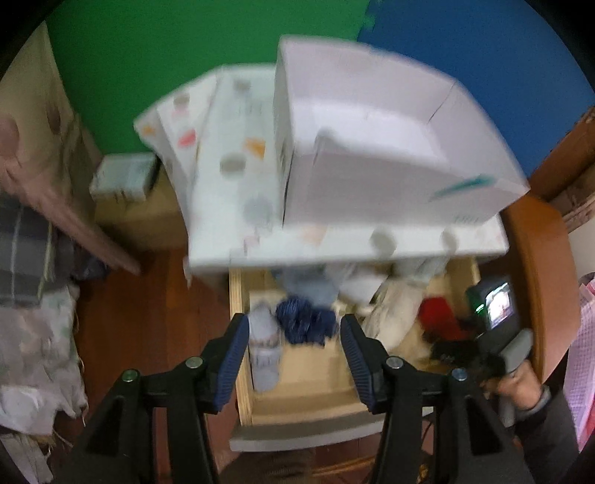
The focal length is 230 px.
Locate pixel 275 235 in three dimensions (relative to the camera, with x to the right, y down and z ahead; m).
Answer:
(-0.018, -0.021, 0.232)

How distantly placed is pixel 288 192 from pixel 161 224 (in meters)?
0.48

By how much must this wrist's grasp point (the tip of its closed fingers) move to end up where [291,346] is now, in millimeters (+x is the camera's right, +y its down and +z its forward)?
(-3, 103, 201)

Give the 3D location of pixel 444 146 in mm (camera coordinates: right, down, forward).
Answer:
(270, -195, 306)

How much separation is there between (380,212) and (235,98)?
28.1 cm

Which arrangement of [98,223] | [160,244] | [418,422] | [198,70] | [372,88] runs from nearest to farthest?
[418,422], [372,88], [198,70], [98,223], [160,244]

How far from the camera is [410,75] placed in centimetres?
24.1

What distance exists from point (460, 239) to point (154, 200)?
63.5cm

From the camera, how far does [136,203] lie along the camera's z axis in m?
0.48

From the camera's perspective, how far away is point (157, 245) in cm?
63.7

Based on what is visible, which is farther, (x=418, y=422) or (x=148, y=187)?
(x=148, y=187)

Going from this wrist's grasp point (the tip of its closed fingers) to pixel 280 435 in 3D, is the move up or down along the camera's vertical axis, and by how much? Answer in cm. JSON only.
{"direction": "down", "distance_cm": 16.8}

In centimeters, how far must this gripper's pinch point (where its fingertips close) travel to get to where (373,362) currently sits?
6.2

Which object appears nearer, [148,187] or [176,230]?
[148,187]

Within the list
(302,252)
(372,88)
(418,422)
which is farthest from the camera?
(372,88)

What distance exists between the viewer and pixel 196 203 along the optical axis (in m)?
0.23

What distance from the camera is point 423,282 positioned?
1.153ft

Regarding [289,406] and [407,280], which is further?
[407,280]

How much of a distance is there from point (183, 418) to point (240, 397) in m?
0.23

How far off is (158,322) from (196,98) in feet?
2.07

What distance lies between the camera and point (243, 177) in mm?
250

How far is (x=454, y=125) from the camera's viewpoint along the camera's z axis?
0.879 ft

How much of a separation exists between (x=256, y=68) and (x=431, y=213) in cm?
41.0

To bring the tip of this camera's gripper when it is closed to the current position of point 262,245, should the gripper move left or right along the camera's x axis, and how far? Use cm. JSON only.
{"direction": "left", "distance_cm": 3.1}

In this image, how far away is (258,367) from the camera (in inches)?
11.50

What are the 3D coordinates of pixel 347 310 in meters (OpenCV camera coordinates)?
(0.088, 0.088, 0.358)

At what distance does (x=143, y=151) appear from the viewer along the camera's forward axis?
0.49 metres
